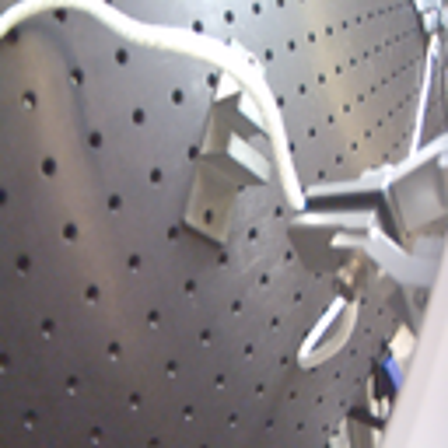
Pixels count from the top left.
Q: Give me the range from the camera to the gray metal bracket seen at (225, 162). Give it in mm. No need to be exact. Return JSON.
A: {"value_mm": 187}
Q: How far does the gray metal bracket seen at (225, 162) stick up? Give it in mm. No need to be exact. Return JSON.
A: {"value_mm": 28}
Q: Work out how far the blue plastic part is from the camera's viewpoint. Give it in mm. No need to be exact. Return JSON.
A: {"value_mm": 304}
